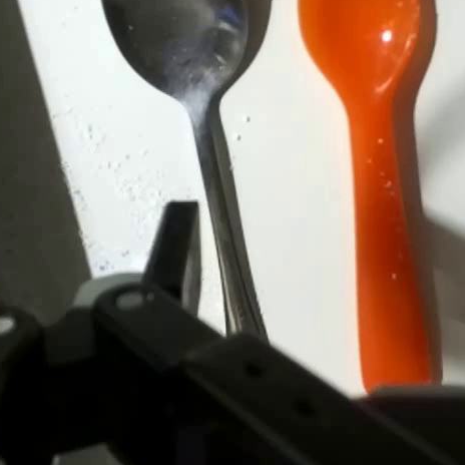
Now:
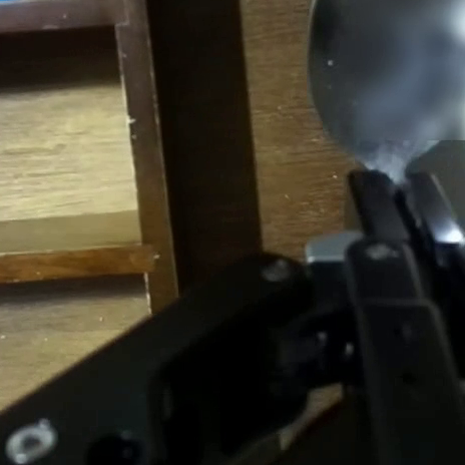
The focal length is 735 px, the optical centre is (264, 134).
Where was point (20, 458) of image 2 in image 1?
on the gripper
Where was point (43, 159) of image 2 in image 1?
out of view
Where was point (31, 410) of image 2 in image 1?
on the gripper
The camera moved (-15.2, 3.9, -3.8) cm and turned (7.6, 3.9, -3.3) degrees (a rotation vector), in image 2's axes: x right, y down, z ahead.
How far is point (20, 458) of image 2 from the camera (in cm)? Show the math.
Match in image 1: it moves with the camera, so can't triangulate
Depth ≈ 8.2 cm
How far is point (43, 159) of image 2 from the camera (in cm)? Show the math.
Match in image 1: out of view, so can't triangulate
Depth ≈ 25.1 cm
